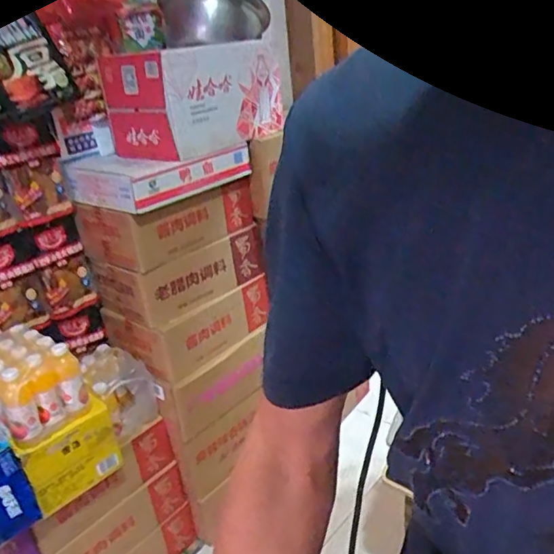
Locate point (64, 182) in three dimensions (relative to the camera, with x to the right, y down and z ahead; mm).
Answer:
(-480, -214, 1227)

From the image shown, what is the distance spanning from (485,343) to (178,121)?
1048 mm

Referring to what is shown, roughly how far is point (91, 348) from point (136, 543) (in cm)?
50.3

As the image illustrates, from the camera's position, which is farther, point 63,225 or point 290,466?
point 63,225

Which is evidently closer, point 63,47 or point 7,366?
point 7,366

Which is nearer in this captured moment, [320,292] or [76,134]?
[320,292]

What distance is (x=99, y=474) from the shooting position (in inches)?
45.72

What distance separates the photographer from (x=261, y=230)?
145.5 cm

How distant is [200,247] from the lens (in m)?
1.330

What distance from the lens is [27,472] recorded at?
1051mm

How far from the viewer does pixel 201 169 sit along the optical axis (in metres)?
1.267

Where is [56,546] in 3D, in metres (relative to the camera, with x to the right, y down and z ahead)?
(-0.483, 0.590, 1.186)

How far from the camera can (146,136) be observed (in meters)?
1.237

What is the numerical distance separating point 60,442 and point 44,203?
51.5cm

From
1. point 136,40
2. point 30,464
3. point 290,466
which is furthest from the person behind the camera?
point 136,40

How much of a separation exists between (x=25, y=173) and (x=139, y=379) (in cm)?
51.9

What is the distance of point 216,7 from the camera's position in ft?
4.131

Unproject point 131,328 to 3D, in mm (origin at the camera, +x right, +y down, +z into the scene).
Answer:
(-361, 129, 1346)

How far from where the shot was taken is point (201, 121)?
48.47 inches

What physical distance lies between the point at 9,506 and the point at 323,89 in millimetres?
1054

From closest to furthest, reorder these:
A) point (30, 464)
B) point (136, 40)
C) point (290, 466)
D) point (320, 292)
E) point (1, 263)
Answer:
point (320, 292)
point (290, 466)
point (30, 464)
point (1, 263)
point (136, 40)

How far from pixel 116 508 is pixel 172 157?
0.833 metres

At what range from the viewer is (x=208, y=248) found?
1343 mm
